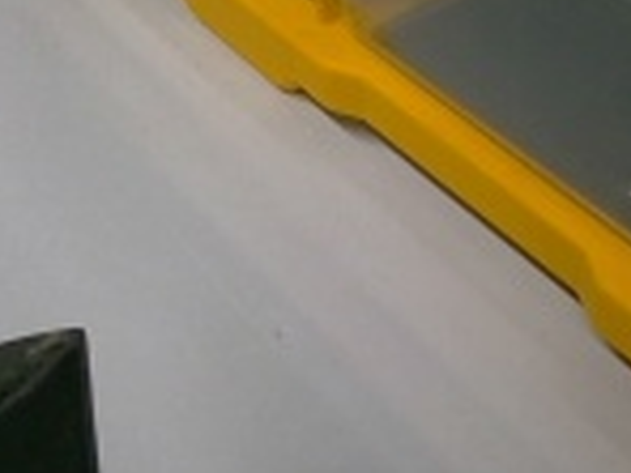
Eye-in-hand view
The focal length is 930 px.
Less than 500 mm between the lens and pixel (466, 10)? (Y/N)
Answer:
Y
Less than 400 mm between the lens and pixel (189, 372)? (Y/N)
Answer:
Y
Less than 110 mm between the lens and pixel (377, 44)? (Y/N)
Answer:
N
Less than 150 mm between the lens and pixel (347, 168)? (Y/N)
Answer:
N
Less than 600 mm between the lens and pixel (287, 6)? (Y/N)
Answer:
Y
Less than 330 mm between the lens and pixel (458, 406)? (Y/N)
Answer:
Y
